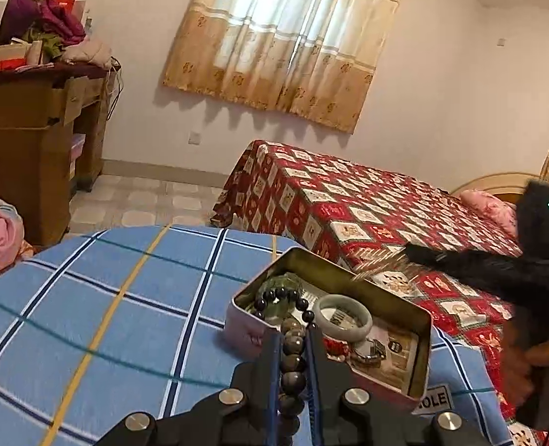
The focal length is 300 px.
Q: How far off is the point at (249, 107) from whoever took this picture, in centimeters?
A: It's about 211.1 cm away.
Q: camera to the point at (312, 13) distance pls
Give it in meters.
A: Around 1.798 m.
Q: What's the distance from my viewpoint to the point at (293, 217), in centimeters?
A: Depth: 87.2 cm.
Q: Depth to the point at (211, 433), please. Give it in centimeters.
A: Roughly 5.4 cm.
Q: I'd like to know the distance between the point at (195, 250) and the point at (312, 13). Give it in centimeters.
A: I'd say 213.1 cm.
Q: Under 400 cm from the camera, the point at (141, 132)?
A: Yes
